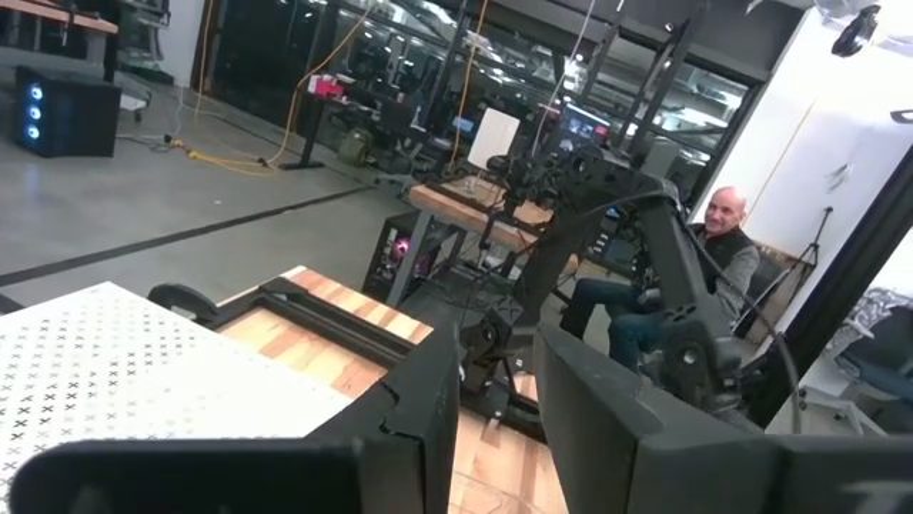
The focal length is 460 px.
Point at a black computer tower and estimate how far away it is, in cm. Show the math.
Pixel: (64, 102)
Endpoints: (59, 157), (69, 73)
Apparent size = √((69 − 59)² + (157 − 73)²) = 85 px
Actual size ≈ 54.3 cm
Distance = focal length × actual size / apparent size = 460 × 54.3 / 85 = 293.9 cm
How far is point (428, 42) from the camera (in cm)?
428.7
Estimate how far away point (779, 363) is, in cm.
58.8
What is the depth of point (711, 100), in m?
3.932
